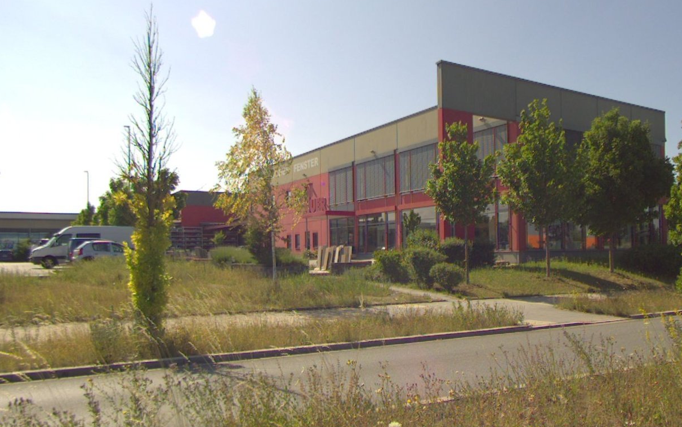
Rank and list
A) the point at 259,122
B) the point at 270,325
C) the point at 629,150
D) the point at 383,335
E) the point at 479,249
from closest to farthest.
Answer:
the point at 383,335 < the point at 270,325 < the point at 259,122 < the point at 629,150 < the point at 479,249

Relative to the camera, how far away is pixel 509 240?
35081mm

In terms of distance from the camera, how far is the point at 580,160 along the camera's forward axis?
24.0 meters

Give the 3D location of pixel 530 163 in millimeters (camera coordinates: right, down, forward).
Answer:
(8521, -2169, 24785)

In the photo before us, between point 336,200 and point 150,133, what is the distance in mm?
44769

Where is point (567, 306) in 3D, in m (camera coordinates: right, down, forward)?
(6.50, 2.56, 15.55)

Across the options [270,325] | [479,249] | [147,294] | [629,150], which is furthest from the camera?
[479,249]

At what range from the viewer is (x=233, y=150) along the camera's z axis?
60.0 ft

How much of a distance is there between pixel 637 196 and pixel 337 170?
31.7 meters

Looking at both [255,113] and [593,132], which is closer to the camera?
[255,113]

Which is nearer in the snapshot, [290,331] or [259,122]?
[290,331]

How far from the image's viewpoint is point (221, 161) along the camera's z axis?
1740 cm

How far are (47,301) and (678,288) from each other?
1931 centimetres

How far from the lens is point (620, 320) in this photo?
12587 millimetres

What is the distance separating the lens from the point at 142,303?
31.2 ft

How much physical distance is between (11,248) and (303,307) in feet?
259

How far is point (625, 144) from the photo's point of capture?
26096 mm

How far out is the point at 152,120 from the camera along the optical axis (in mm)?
9640

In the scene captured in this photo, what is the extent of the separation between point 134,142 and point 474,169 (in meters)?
15.5

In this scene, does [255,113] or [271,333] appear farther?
[255,113]

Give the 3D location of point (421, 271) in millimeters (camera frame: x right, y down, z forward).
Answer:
(3168, 2158, 21521)

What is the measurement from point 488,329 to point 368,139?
39.0 metres

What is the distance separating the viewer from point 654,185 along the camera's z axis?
2580 centimetres
